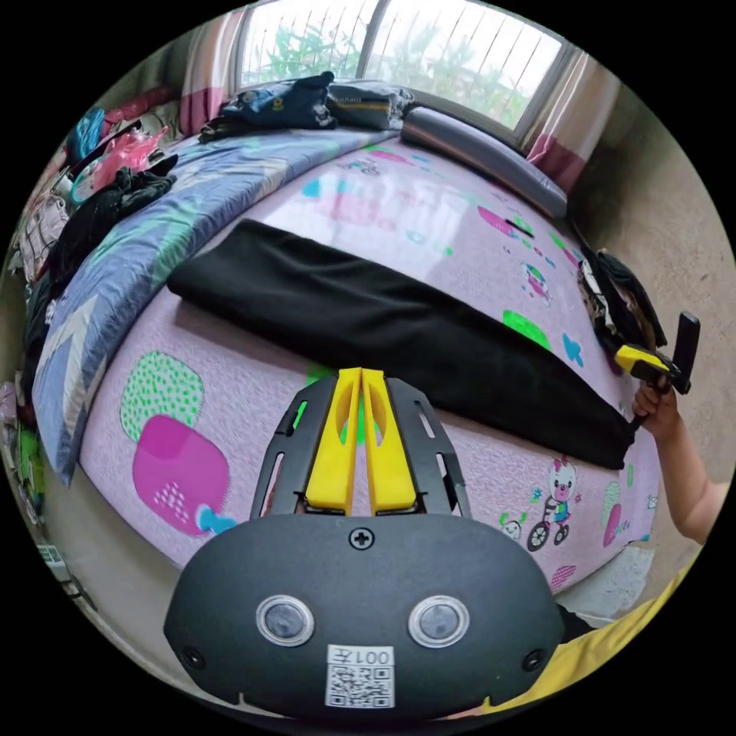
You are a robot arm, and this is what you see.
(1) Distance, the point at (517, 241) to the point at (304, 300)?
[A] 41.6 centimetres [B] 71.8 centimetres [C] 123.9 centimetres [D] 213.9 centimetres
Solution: [B] 71.8 centimetres
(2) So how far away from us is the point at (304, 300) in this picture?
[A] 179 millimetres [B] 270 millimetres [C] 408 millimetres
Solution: [B] 270 millimetres
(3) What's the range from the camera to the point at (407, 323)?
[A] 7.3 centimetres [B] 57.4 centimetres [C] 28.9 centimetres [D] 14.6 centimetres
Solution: [C] 28.9 centimetres
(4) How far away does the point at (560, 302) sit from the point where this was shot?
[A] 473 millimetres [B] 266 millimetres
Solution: [A] 473 millimetres
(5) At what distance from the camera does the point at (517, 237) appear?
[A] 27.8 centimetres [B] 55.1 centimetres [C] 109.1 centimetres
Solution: [B] 55.1 centimetres
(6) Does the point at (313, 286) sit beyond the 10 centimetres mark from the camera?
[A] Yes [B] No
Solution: [A] Yes
